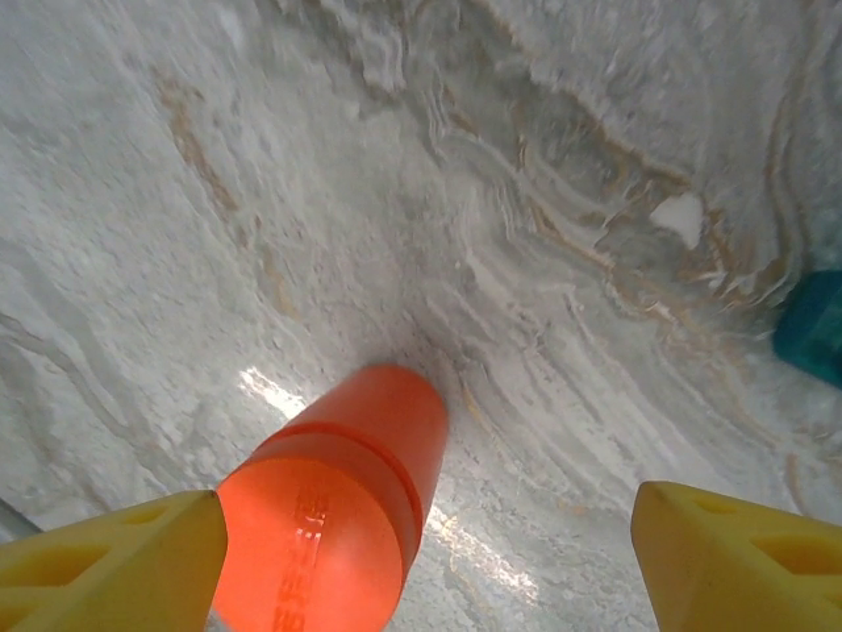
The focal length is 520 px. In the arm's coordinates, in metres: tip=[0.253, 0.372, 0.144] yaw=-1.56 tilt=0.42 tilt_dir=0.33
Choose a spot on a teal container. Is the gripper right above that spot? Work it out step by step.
Teal container: pixel (808, 335)
Spot straight below the gripper: (467, 386)
Gap right in the picture ~ 0.123 m
Gap up in the picture ~ 0.022 m
Picture right, in the arm's axes = (cos(yaw), sin(yaw)) = (cos(-1.56), sin(-1.56)) = (0.011, -1.000)
Picture up, in the arm's axes = (-sin(yaw), cos(yaw)) = (1.000, 0.011)
Move = gap right * picture right + gap up * picture up = 0.123 * (0.011, -1.000) + 0.022 * (1.000, 0.011) = (0.023, -0.123) m
Target = tip + move = (0.253, 0.372) + (0.023, -0.123) = (0.276, 0.249) m
Length of the move = sqrt(0.023**2 + (-0.123)**2) = 0.125 m
Lined up (within 0.02 m)? 0.125 >= 0.02, so no
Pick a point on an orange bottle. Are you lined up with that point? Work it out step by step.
Orange bottle: pixel (325, 507)
Spot straight below the gripper: (467, 386)
Gap right in the picture ~ -0.026 m
Gap up in the picture ~ -0.008 m
Picture right, in the arm's axes = (cos(yaw), sin(yaw)) = (cos(-1.56), sin(-1.56)) = (0.011, -1.000)
Picture up, in the arm's axes = (-sin(yaw), cos(yaw)) = (1.000, 0.011)
Move = gap right * picture right + gap up * picture up = -0.026 * (0.011, -1.000) + (-0.008) * (1.000, 0.011) = (-0.008, 0.026) m
Target = tip + move = (0.253, 0.372) + (-0.008, 0.026) = (0.245, 0.398) m
Length of the move = sqrt((-0.008)**2 + 0.026**2) = 0.027 m
Lined up (within 0.02 m)? 0.027 >= 0.02, so no
